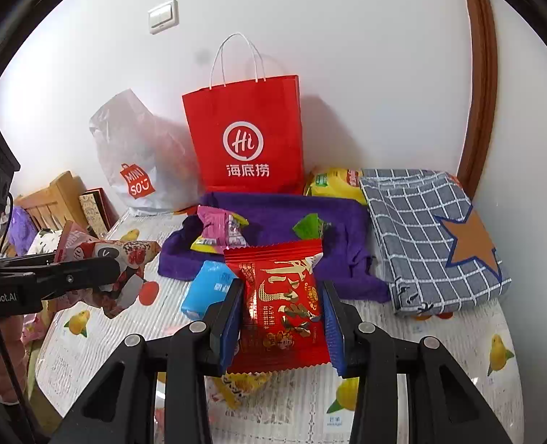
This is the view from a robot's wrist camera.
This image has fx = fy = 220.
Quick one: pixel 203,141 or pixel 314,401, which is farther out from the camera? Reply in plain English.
Pixel 203,141 is further away.
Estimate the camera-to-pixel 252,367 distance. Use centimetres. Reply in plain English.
I'd estimate 8.8 cm.
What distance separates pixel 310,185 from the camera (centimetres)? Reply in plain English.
47.2 cm.
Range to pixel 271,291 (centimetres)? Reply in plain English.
About 10.1 cm.
